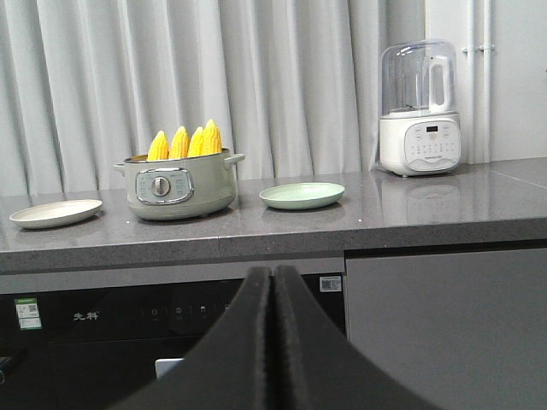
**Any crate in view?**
no

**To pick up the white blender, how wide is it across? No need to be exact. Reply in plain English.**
Side to side, the width of the white blender is about 22 centimetres.

